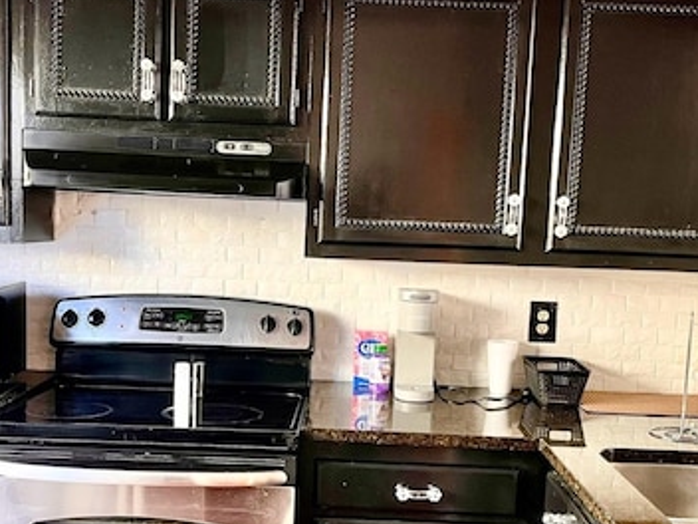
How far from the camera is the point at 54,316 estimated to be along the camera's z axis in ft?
8.97

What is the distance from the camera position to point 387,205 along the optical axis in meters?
2.50

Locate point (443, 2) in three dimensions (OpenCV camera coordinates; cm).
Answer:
(24, -65, 247)

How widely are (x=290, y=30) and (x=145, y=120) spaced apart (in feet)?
1.42

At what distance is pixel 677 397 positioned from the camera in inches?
108

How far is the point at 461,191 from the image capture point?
2.50 meters

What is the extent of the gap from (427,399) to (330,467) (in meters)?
0.44

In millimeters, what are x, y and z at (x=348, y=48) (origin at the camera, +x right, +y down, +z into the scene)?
(-3, -536, 2471)

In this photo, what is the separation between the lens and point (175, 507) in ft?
7.09

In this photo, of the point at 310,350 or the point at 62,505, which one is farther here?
the point at 310,350

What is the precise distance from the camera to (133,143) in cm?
245

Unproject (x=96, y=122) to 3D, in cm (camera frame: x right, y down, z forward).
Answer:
(-65, -36, 248)

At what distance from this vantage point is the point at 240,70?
8.13 ft

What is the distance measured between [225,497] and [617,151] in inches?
51.1

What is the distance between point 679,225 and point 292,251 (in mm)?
1057

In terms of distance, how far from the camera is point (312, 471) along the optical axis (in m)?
2.23

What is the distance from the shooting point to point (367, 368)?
2671 millimetres

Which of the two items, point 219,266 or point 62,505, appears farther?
point 219,266

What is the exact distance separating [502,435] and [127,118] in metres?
1.23

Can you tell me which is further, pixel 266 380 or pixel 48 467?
pixel 266 380

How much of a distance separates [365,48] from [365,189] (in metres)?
0.35
